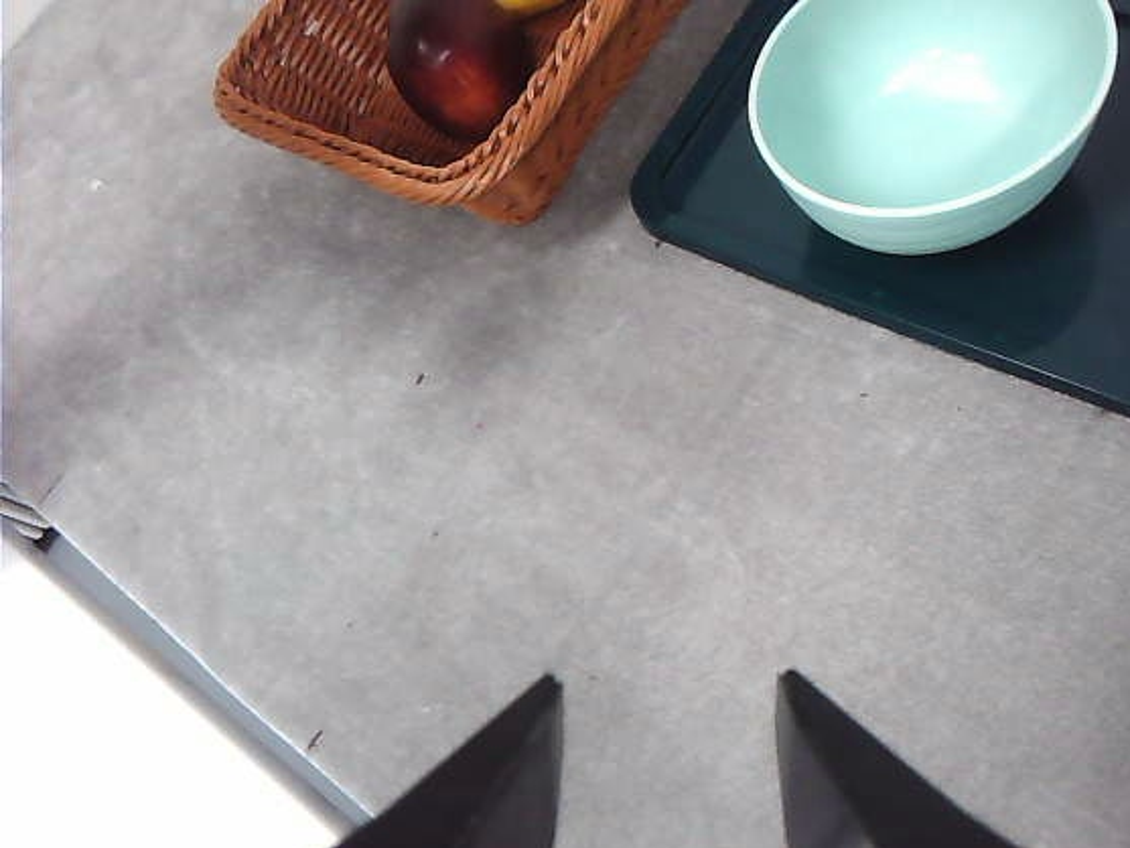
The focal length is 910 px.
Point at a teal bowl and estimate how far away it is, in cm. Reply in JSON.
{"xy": [917, 122], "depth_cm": 36.8}
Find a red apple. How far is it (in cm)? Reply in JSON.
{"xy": [457, 51], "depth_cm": 40.2}
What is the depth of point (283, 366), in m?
0.443
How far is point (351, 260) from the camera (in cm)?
45.5
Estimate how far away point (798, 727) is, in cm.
10.4
